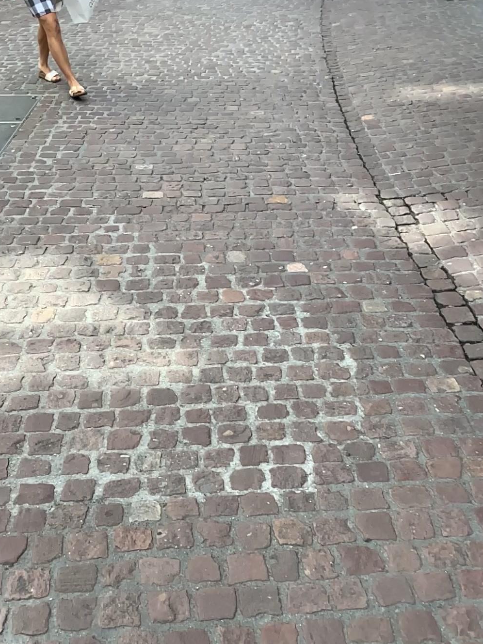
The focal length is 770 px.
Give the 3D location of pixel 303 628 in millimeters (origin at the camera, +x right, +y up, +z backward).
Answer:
(135, -669, -1680)

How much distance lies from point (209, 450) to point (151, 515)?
0.29 metres

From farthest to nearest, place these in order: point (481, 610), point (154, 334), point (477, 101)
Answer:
point (477, 101)
point (154, 334)
point (481, 610)

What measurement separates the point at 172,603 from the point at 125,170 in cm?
283

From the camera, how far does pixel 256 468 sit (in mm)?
2125

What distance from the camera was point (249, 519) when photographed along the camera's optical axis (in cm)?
197

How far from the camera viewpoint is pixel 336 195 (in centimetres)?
381

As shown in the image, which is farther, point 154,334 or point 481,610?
point 154,334

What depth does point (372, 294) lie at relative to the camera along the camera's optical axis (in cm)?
297

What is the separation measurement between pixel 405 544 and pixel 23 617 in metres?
0.91

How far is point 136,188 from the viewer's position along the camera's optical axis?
12.8 feet

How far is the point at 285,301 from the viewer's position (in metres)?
2.92

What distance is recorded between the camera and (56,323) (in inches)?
109

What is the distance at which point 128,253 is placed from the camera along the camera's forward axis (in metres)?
3.27

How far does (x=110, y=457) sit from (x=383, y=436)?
784mm

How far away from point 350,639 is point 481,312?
1.52 metres

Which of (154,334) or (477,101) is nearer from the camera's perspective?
(154,334)

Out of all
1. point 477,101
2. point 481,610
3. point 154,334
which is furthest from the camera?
point 477,101

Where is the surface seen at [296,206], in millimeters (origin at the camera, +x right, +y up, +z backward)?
(261, 549, -3704)

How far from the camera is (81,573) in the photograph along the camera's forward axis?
1.81 meters

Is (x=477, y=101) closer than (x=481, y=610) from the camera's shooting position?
No

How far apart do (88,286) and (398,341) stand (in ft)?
3.94

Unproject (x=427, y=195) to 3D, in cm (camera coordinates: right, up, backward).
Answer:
(90, 61, -378)
